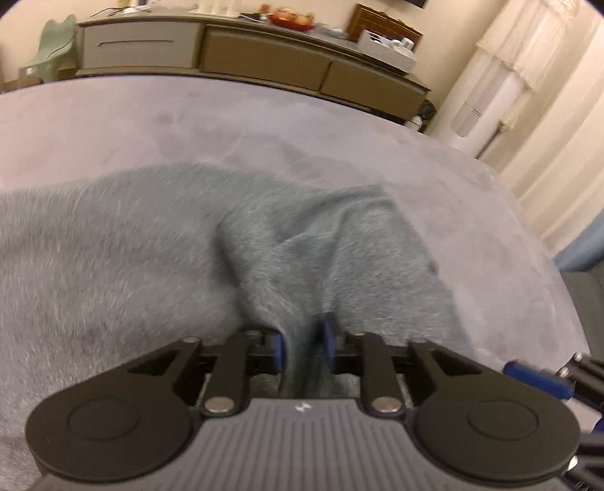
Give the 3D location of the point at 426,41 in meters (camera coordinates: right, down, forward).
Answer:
(0.725, -1.266, 1.193)

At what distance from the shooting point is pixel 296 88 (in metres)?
1.13

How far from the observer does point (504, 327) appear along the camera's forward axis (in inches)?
9.66

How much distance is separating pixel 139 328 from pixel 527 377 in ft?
0.71

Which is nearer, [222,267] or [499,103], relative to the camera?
[222,267]

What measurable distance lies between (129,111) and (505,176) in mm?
1819

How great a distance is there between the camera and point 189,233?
0.538ft

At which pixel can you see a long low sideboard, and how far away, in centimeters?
[234,56], 96.1 centimeters

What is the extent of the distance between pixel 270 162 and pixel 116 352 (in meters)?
0.22

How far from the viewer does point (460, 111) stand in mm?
1288

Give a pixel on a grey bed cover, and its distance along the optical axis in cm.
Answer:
(188,125), 26.9 cm

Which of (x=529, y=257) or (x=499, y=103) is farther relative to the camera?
(x=499, y=103)

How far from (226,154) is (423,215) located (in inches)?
8.86

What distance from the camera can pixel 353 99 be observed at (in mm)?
1197

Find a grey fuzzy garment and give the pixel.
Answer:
(158, 264)

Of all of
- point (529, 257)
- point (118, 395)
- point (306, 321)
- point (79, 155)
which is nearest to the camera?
point (118, 395)

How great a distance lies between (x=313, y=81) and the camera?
43.65 inches

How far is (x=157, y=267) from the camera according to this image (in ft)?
0.48

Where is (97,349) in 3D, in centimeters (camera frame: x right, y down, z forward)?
(-11.0, 5.0, 11.3)

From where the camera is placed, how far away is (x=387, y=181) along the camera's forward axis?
321 millimetres
